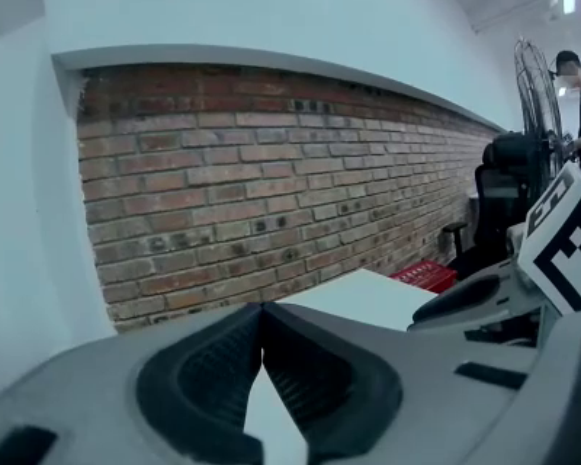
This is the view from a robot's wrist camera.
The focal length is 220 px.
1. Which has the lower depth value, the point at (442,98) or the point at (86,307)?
The point at (86,307).
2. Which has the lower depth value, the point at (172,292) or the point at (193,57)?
The point at (193,57).
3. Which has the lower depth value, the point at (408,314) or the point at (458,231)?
The point at (408,314).
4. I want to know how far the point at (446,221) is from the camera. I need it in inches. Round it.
56 inches.
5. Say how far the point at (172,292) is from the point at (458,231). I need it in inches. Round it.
65 inches.
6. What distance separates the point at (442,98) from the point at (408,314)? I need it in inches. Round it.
53 inches.
